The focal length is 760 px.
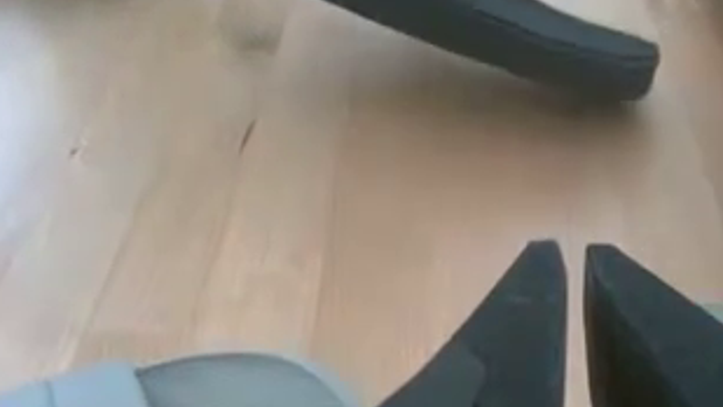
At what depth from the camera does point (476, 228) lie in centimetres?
35.6

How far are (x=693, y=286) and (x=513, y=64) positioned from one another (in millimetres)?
149

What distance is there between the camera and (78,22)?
519 mm

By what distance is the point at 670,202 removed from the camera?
0.351m

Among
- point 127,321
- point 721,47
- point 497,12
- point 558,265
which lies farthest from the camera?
point 721,47

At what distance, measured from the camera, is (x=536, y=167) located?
0.378 meters

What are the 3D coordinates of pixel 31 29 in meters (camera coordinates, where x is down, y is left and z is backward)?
(-0.111, 0.203, -0.519)

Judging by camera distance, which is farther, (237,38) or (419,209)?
(237,38)

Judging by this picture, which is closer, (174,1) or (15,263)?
(15,263)

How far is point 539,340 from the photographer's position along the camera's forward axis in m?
0.074

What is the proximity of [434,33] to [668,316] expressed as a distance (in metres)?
0.339

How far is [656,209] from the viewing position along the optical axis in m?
0.349

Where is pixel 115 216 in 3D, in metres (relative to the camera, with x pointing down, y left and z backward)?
(0.005, 0.113, -0.390)

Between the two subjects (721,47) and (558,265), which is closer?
(558,265)

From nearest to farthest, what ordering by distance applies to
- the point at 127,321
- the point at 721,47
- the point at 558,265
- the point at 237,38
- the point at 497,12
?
1. the point at 558,265
2. the point at 127,321
3. the point at 497,12
4. the point at 721,47
5. the point at 237,38

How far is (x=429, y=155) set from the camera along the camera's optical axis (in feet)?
1.294

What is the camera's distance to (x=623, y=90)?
1.244ft

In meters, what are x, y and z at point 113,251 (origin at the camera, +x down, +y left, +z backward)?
(0.021, 0.110, -0.374)

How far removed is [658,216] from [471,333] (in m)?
0.299

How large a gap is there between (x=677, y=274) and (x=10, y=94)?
0.377 meters

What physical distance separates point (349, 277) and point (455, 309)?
0.165 ft

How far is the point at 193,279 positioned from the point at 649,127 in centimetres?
24.0

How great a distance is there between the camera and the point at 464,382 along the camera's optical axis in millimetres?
66
